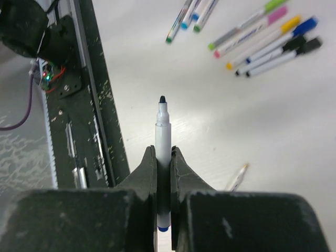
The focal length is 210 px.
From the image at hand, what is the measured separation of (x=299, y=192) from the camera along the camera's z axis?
266mm

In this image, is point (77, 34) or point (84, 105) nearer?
point (84, 105)

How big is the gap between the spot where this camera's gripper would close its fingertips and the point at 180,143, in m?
0.186

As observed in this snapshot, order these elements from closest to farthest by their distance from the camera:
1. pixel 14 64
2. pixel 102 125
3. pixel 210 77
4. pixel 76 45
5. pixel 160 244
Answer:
pixel 160 244 → pixel 210 77 → pixel 102 125 → pixel 76 45 → pixel 14 64

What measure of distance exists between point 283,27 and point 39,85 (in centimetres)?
47.6

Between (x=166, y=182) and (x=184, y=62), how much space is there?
11.92 inches

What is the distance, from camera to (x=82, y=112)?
0.412m

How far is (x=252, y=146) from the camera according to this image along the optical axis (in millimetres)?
295

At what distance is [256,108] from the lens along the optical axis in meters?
0.302

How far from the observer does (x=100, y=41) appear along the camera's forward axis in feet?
1.446

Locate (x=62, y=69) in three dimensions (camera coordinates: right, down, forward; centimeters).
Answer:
(-22.5, -12.2, 43.5)

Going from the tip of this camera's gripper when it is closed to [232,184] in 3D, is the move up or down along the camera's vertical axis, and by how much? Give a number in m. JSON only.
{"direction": "down", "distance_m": 0.064}

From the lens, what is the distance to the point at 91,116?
40.4cm

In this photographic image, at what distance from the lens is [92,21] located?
0.460 metres

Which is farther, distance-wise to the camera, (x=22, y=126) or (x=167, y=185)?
(x=22, y=126)

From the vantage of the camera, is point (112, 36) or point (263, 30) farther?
point (112, 36)

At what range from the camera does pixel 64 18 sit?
0.468 metres

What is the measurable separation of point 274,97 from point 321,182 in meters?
0.126

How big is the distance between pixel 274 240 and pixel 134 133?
1.129 feet

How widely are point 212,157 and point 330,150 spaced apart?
15.2 centimetres

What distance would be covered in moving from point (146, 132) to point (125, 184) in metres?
0.277

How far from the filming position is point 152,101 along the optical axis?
36.5 cm

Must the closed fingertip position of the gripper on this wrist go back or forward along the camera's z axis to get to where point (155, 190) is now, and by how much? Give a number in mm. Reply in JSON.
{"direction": "back", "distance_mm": 75}

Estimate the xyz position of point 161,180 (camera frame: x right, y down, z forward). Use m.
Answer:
(-0.003, 0.023, 0.087)

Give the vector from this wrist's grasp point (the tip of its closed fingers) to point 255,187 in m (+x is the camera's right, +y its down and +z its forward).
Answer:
(0.125, 0.068, 0.135)

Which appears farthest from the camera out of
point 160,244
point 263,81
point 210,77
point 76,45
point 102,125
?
point 76,45

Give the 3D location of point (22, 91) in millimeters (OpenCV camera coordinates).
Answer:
(-351, -86, 489)
